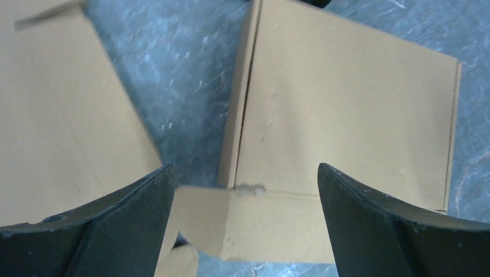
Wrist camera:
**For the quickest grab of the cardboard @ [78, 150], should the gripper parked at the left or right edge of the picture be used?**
left

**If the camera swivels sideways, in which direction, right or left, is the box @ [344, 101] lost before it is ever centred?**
left

